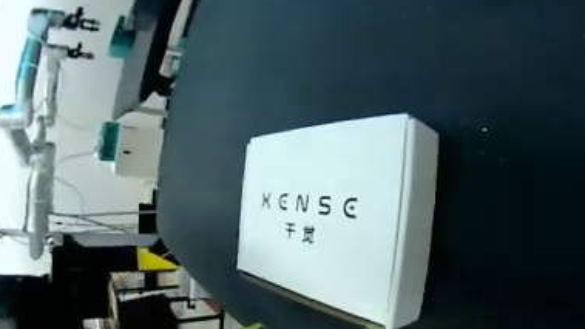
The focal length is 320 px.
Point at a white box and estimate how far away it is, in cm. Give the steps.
Position in the image: (337, 210)
Edges: (327, 310), (344, 122)
Span in pixels = √((344 - 327)² + (310 - 122)²) = 189 px
Actual span ≈ 15.1 cm
Distance = focal length × actual span / span in pixels = 320 × 15.1 / 189 = 25.6 cm
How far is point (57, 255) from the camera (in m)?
0.188
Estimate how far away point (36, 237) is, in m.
1.179
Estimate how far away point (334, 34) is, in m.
0.316
